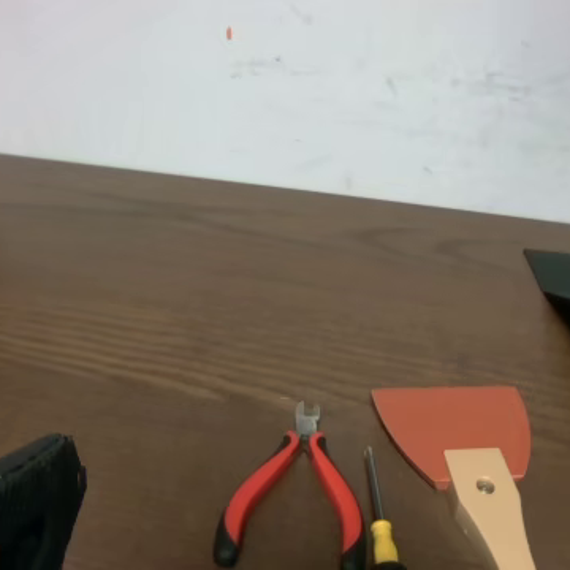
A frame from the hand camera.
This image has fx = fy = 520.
range to the orange scraper from gripper tips = 0.231m.
